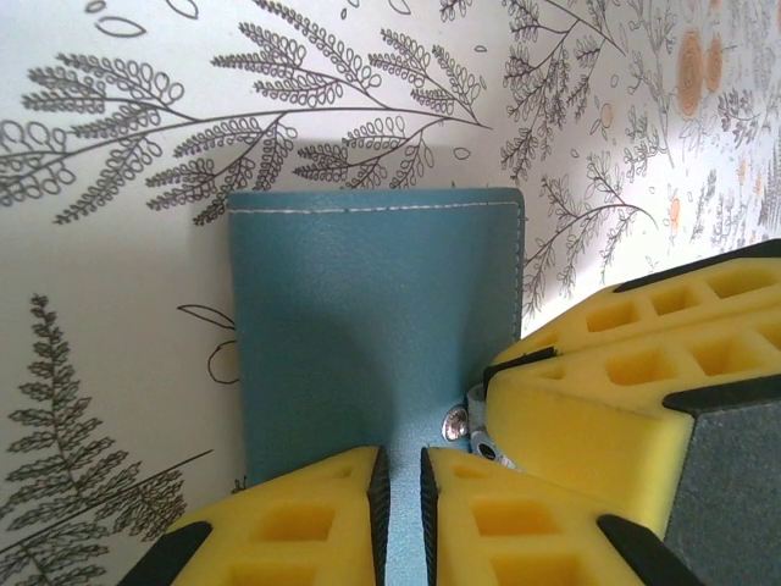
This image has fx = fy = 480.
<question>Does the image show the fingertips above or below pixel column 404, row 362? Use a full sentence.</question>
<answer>In the image, the fingertips are below pixel column 404, row 362.</answer>
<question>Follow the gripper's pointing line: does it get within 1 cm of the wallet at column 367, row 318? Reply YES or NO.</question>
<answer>NO</answer>
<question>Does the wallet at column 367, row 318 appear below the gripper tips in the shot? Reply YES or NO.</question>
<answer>NO.</answer>
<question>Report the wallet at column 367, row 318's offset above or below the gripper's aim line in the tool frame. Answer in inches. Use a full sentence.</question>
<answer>For the arm to point straight at the wallet at column 367, row 318, its up/down shift in gripper coordinates is 1.1 in up.</answer>
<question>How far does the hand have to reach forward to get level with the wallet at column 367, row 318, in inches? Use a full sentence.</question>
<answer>The fingertips would come level with the wallet at column 367, row 318 after a forward move of 0.3 in.</answer>
